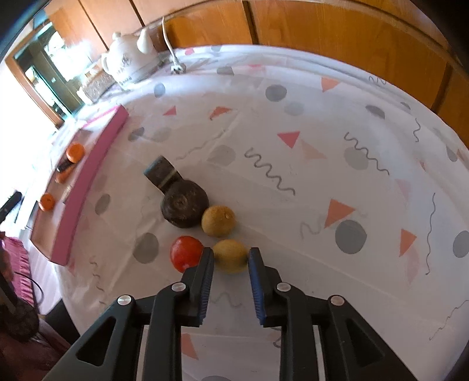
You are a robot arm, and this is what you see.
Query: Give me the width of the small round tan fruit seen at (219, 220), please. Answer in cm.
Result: 2.7
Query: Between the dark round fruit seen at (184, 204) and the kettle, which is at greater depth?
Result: kettle
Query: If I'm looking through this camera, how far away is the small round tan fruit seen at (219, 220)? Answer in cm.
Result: 13.5
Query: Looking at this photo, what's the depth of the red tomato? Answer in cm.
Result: 13.1
